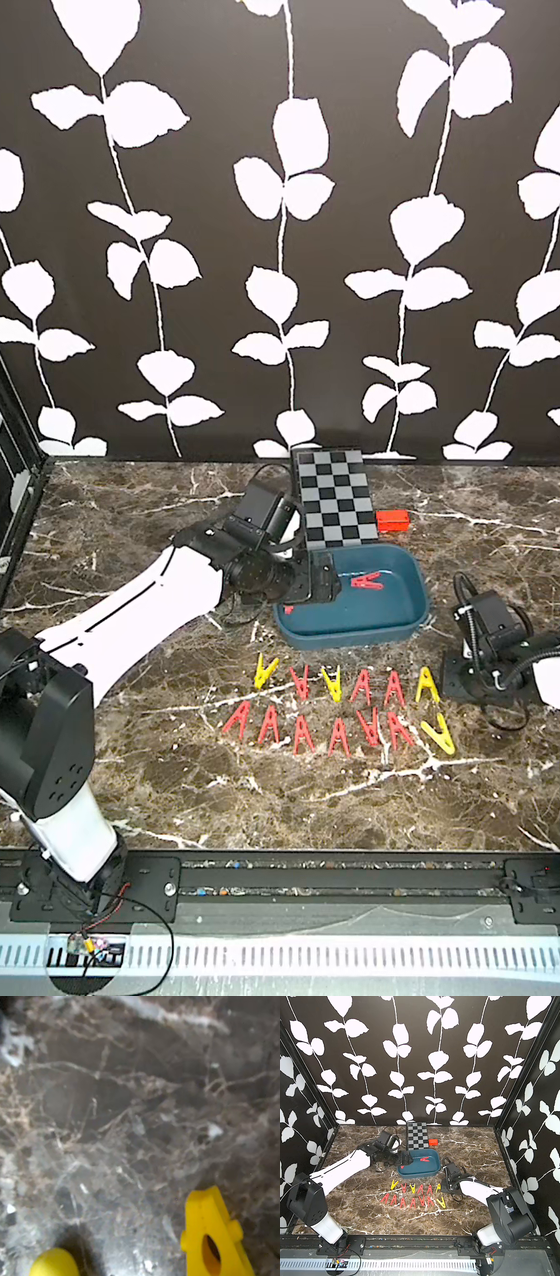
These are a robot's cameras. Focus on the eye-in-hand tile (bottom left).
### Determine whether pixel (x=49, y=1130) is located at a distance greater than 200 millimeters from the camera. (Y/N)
N

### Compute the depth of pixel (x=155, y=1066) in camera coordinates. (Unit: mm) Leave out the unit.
94

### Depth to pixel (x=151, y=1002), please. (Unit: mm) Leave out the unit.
93

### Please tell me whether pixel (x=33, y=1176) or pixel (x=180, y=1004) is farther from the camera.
pixel (x=33, y=1176)

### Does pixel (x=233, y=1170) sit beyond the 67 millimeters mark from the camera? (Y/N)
Y

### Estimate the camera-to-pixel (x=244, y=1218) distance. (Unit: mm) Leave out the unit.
88

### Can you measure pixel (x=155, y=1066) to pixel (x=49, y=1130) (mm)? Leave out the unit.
40

